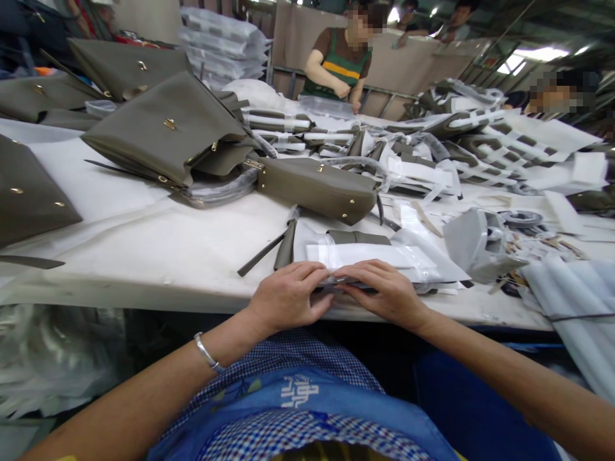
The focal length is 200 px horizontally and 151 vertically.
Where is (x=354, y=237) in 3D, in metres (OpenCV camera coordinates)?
(0.093, 0.020, 0.408)

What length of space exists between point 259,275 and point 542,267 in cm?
57.0

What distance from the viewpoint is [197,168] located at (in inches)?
17.45

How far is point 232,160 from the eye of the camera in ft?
1.461

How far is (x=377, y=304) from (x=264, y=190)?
0.402m

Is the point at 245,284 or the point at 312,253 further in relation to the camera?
the point at 312,253

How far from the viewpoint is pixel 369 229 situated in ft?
1.671

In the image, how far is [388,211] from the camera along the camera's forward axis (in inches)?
23.72

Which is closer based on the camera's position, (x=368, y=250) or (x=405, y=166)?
(x=368, y=250)

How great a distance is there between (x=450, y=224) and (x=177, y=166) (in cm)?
70.6

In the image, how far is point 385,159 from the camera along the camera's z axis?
612 millimetres

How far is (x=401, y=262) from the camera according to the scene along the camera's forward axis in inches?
14.45

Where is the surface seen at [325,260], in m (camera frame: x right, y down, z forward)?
(0.031, 0.069, 0.353)

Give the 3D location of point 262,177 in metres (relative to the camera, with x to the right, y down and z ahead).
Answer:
(-0.109, -0.171, 0.475)

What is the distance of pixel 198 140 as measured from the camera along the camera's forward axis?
1.269 ft

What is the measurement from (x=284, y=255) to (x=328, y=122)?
1185 mm

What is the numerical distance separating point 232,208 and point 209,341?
333 millimetres

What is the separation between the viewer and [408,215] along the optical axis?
571 millimetres

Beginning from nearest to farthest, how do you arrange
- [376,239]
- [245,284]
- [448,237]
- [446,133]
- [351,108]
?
[245,284], [376,239], [448,237], [446,133], [351,108]

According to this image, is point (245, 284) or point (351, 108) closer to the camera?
point (245, 284)

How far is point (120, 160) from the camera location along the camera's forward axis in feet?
1.077

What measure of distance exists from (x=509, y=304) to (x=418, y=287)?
24.6 centimetres

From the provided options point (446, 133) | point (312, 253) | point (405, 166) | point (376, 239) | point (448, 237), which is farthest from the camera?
point (446, 133)
